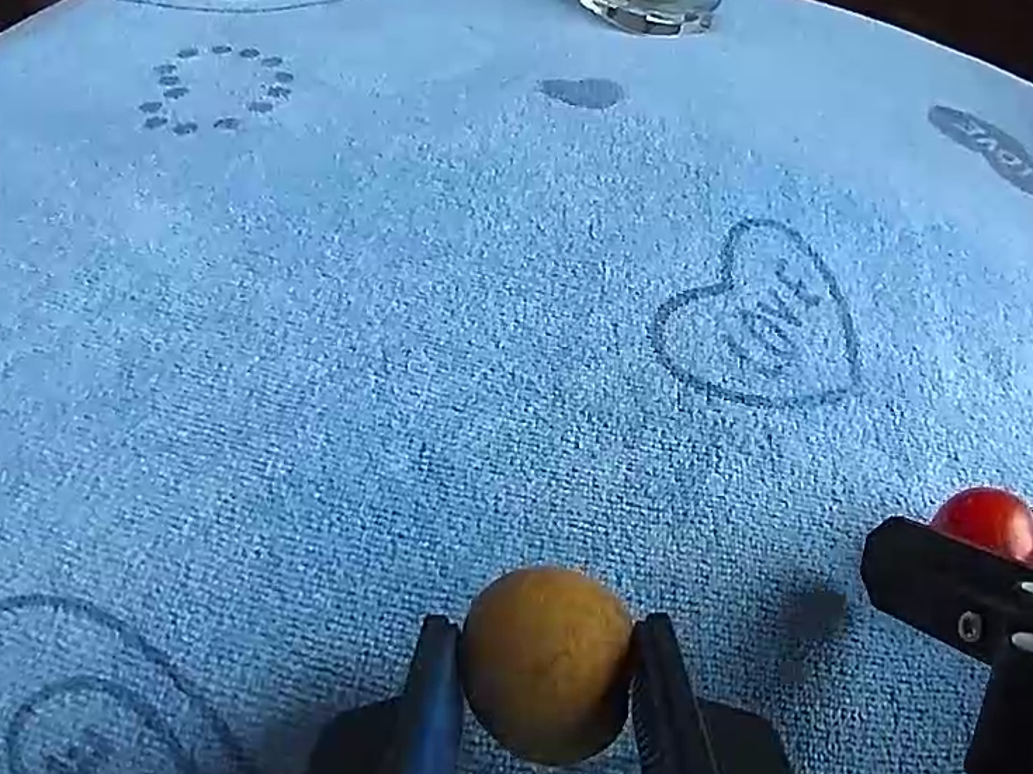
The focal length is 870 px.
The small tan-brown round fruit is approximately 2.2 cm in width.
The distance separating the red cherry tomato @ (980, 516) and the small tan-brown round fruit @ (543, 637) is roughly 10.6 cm.
